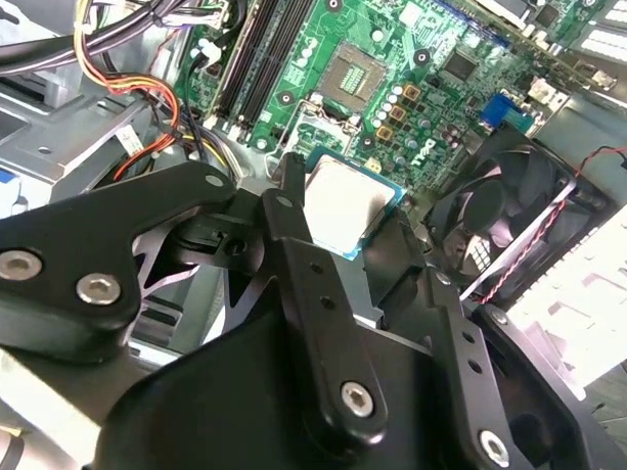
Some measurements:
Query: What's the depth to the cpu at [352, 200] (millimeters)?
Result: About 148 millimeters.
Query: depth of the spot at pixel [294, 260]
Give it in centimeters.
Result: About 8.7 centimeters.
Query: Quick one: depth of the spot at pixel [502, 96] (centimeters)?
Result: About 30.7 centimeters.
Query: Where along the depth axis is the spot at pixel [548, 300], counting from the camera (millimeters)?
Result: About 219 millimeters.
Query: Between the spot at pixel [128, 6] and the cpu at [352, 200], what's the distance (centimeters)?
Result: About 19.6 centimeters.
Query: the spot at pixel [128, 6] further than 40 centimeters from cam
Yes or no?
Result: No.
